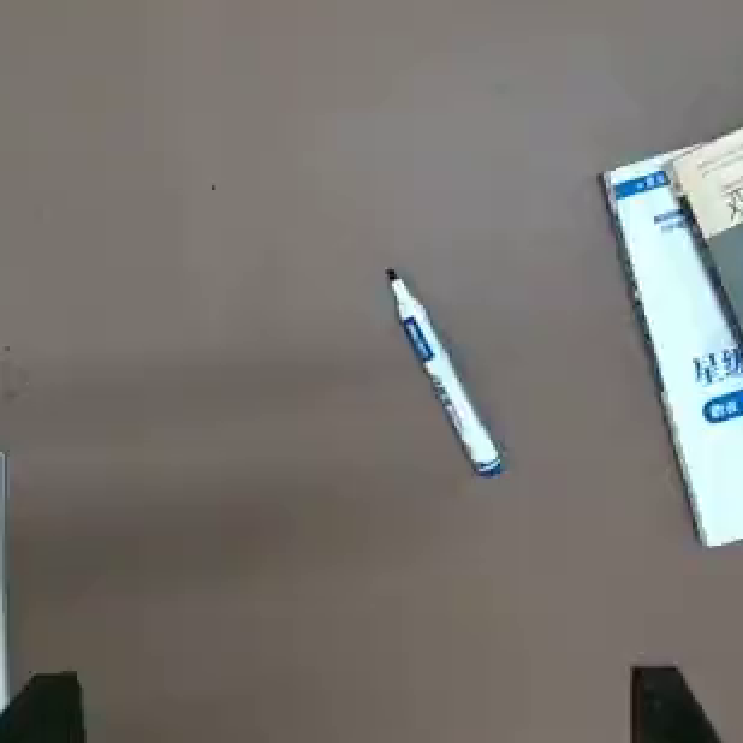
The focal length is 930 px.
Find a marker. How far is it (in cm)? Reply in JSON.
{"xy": [431, 354], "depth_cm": 55.3}
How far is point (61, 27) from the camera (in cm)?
53.8
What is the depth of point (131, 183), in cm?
54.8
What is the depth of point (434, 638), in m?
0.581
